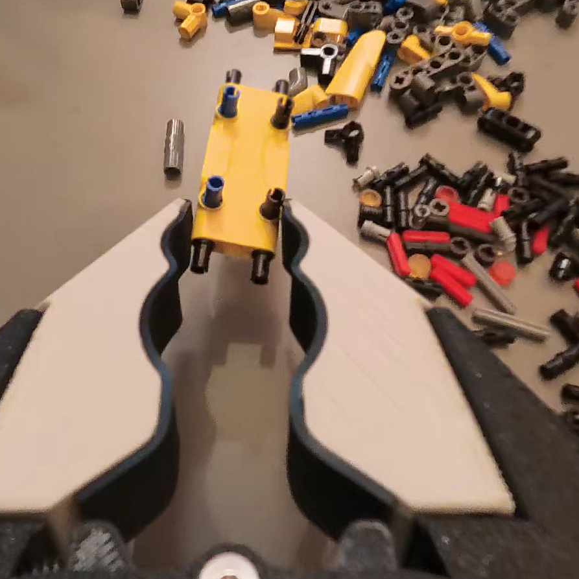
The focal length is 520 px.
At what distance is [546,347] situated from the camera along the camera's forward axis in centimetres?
18.0

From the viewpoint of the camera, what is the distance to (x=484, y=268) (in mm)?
189

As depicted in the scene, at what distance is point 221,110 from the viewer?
0.503ft

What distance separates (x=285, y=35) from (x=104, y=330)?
0.606 feet

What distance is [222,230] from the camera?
13.9 cm

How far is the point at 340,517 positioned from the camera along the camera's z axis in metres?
0.076

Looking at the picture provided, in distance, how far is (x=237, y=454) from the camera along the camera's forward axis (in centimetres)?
15.9

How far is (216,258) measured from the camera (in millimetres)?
186

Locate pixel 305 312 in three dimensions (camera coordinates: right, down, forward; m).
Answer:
(0.003, 0.004, 0.108)

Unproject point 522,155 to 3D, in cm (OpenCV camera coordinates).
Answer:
(9.0, -5.4, 21.3)

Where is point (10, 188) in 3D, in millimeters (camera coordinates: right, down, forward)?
(-109, -40, 192)

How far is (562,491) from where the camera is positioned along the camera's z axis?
7.1cm

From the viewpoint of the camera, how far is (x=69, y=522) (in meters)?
0.063
